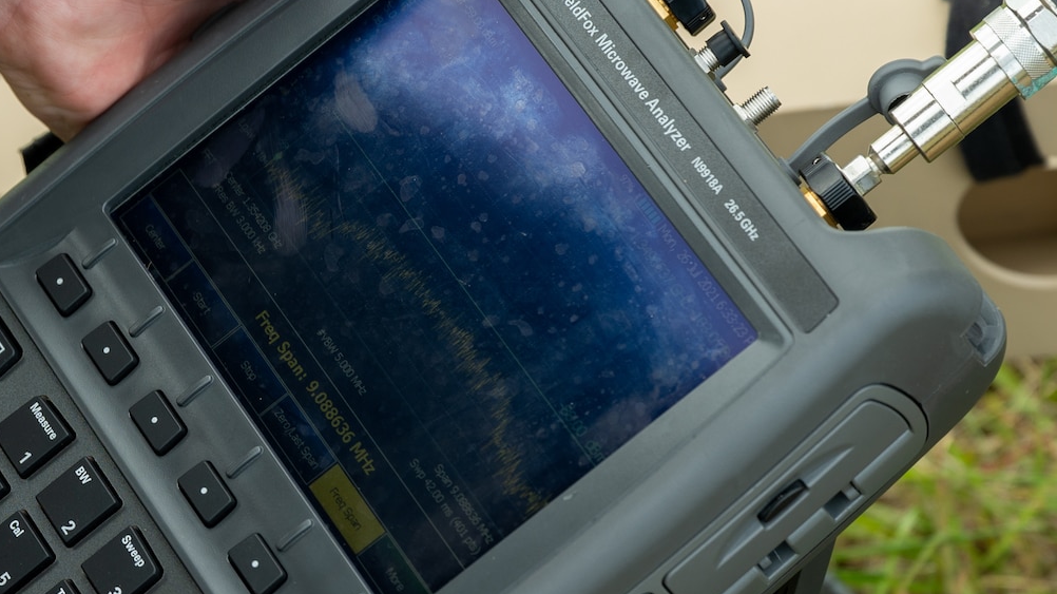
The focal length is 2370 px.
> Would you say the silver cable connector is behind the black velcro strap, depth-wise, from the camera's view?
Options: Yes | No
No
> Find the distance between the black velcro strap at 964,13 and the analyzer display screen at 433,279.
Options: 22.8 cm | 10.9 cm | 47.4 cm | 98.6 cm
22.8 cm
> Is the point at 908,307 in front of the point at 913,22, as seen from the camera?
Options: No | Yes
Yes
> What distance is the analyzer display screen from the camera at?
Options: 121.3 cm | 61.5 cm
61.5 cm
> How far is the point at 222,318 to the silver cable connector at 981,78?
Options: 77.0 cm | 39.7 cm | 20.5 cm | 149.0 cm
20.5 cm
